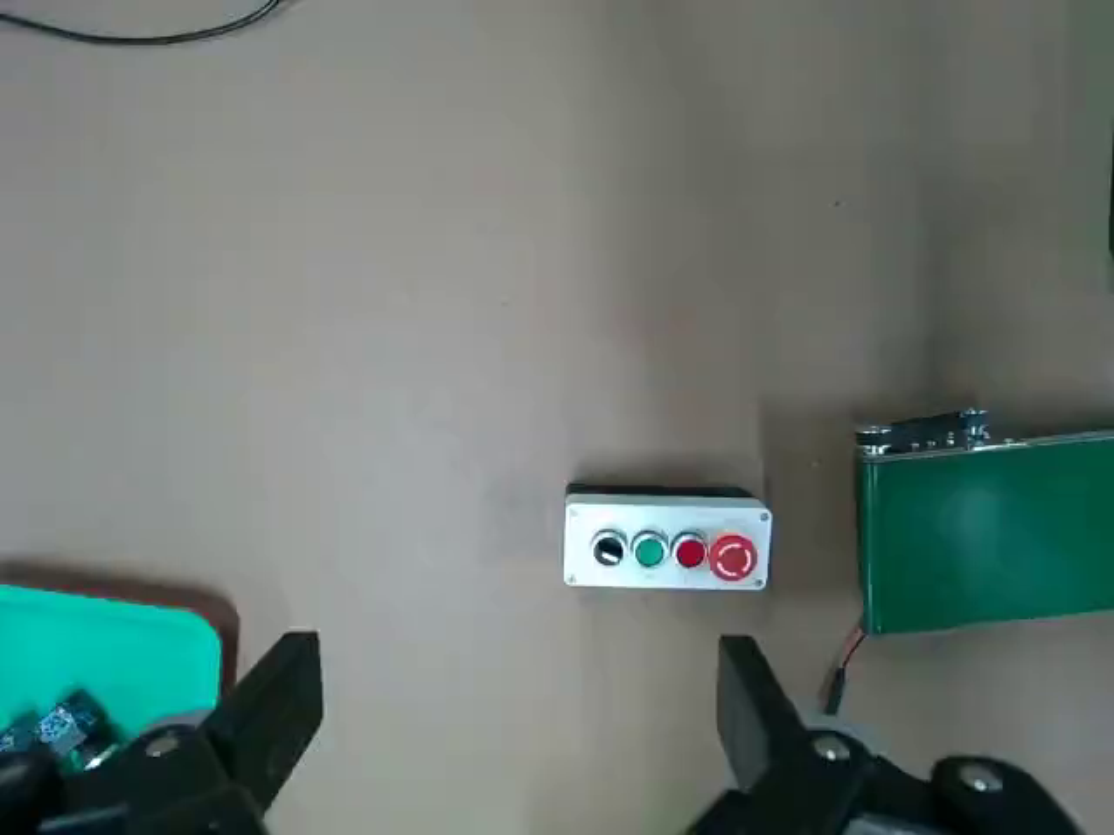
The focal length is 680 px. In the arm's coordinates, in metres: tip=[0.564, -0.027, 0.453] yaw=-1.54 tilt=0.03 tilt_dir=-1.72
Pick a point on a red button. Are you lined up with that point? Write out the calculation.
Red button: pixel (733, 552)
Where the gripper would land: (545, 416)
Error right in the picture: about 0.151 m
Error up in the picture: about -0.100 m
Picture right, in the arm's axes = (cos(yaw), sin(yaw)) = (cos(-1.54), sin(-1.54)) = (0.031, -1.000)
Picture up, in the arm's axes = (-sin(yaw), cos(yaw)) = (1.000, 0.031)
Move = error right * picture right + error up * picture up = 0.151 * (0.031, -1.000) + (-0.100) * (1.000, 0.031) = (-0.095, -0.154) m
New position = tip + move = (0.564, -0.027) + (-0.095, -0.154) = (0.469, -0.181) m
Length of the move = sqrt((-0.095)^2 + (-0.154)^2) = 0.181 m
Lined up (within 0.02 m)? 0.181 >= 0.02, so no
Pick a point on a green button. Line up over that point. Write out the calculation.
Green button: pixel (651, 548)
Where the gripper would land: (545, 416)
Error right in the picture: about 0.087 m
Error up in the picture: about -0.100 m
Picture right, in the arm's axes = (cos(yaw), sin(yaw)) = (cos(-1.54), sin(-1.54)) = (0.031, -1.000)
Picture up, in the arm's axes = (-sin(yaw), cos(yaw)) = (1.000, 0.031)
Move = error right * picture right + error up * picture up = 0.087 * (0.031, -1.000) + (-0.100) * (1.000, 0.031) = (-0.097, -0.090) m
New position = tip + move = (0.564, -0.027) + (-0.097, -0.090) = (0.467, -0.117) m
Length of the move = sqrt((-0.097)^2 + (-0.090)^2) = 0.132 m
Lined up before moving (within 0.02 m)? 0.132 >= 0.02, so no
